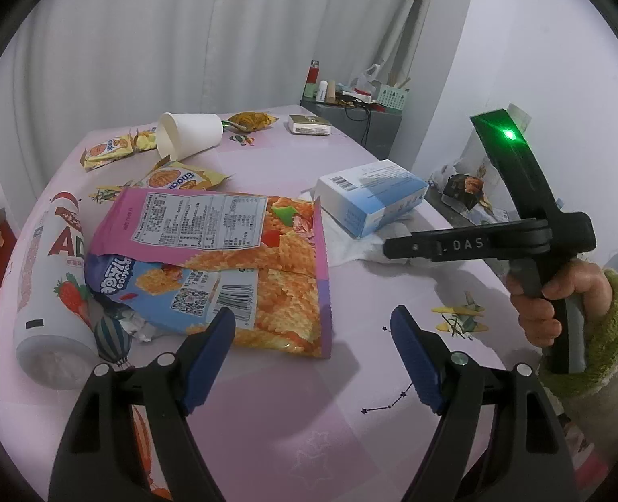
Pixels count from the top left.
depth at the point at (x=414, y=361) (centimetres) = 8.4
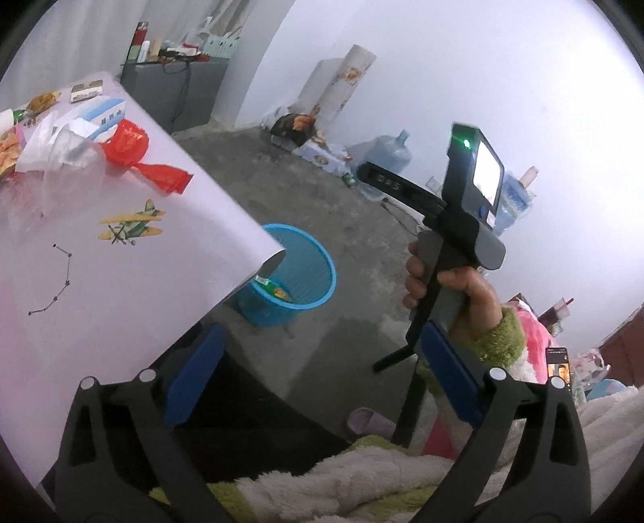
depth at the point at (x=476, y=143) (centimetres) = 16.7
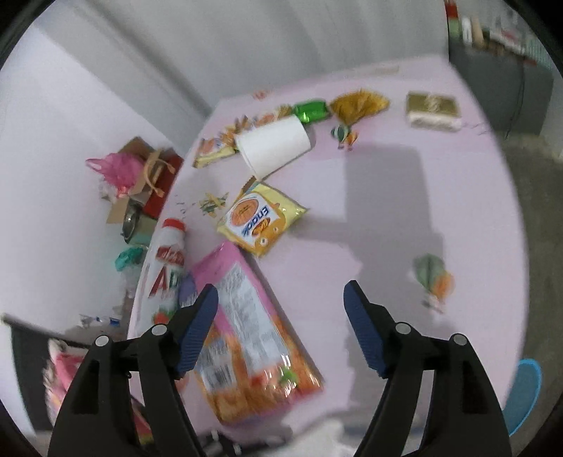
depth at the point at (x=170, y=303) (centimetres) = 25.4
